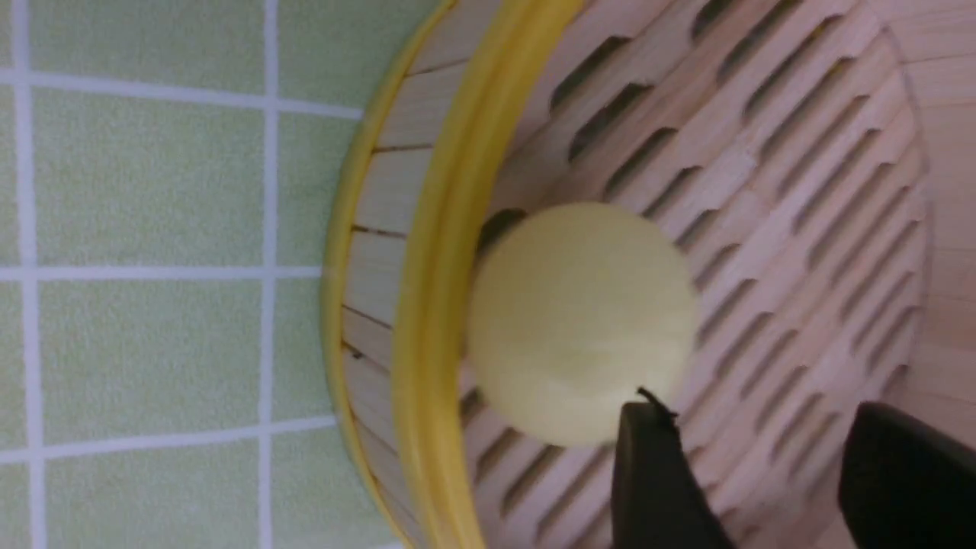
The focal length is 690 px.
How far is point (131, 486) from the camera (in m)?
0.159
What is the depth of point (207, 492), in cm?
16.8
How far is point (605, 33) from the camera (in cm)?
16.9
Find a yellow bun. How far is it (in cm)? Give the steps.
Position in the image: (584, 307)
Edge pixels: (578, 204), (586, 444)
Span in the image = √((586 - 578)² + (444 - 204)²) = 240 px
Real span ≈ 5.1 cm
Distance = focal length × real span / span in the image = 690 × 5.1 / 240 = 14.7 cm
